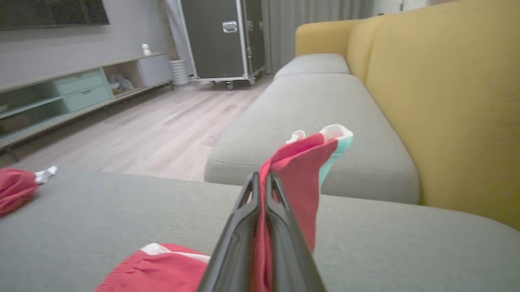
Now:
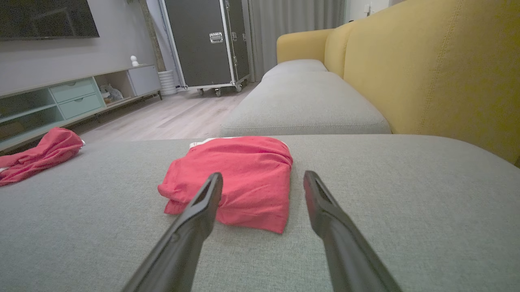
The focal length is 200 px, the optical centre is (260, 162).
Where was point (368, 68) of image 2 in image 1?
[396, 84]
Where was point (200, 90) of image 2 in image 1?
[212, 82]
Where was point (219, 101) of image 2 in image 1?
[229, 96]
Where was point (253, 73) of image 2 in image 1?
[269, 64]
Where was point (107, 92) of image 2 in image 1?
[117, 83]
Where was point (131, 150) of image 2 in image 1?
[82, 205]
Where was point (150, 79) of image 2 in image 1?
[161, 69]
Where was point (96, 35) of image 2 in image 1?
[106, 23]
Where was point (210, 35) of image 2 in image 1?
[224, 24]
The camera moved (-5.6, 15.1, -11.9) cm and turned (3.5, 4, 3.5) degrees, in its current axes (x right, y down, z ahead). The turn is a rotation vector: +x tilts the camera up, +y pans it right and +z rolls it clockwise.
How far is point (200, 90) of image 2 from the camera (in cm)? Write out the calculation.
In image 1: (212, 82)
Lens distortion: small
Without the rotation = (212, 82) rotated by (-3.5, -4, -3.5) degrees = (194, 98)
Shift in y = 98 - 90 = 8 px, too small to triangulate
Estimated depth ~ 303.0 cm
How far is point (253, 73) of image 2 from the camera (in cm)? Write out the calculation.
In image 1: (269, 64)
Lens distortion: small
Without the rotation = (269, 64) rotated by (-3.5, -4, -3.5) degrees = (250, 79)
Shift in y = 79 - 73 = 6 px, too small to triangulate
Estimated depth ~ 354.9 cm
